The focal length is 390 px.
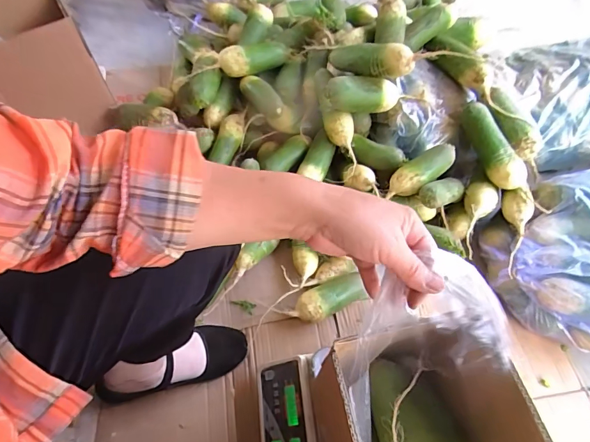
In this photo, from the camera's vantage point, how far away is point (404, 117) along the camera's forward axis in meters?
0.809

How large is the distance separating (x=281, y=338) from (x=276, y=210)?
45.3cm

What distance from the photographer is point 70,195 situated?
10.98 inches

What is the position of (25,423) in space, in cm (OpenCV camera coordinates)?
(-25.0, 18.9, 35.8)

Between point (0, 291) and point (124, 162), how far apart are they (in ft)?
0.578

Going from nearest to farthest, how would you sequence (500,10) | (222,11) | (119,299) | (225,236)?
(225,236)
(119,299)
(222,11)
(500,10)

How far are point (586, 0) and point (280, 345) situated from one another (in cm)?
178.3

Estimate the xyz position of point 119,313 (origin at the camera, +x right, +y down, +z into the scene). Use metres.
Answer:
(-0.162, 0.085, 0.354)

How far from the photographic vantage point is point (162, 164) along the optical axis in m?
0.288

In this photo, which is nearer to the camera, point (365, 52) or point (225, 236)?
point (225, 236)

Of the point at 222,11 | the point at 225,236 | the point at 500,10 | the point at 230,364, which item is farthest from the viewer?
the point at 500,10

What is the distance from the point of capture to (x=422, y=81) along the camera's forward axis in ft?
2.732

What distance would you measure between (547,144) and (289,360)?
73.8cm

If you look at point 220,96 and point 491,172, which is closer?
point 491,172

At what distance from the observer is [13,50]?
761 mm

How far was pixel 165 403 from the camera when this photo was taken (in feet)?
2.098

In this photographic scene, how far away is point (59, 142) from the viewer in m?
0.262

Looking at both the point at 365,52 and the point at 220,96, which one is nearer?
the point at 365,52

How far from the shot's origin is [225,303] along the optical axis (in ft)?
2.393

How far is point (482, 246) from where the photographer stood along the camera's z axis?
0.776m

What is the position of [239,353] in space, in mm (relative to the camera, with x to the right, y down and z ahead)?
(-96, 229, 664)

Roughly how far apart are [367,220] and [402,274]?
52 mm

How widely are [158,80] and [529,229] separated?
3.092 feet
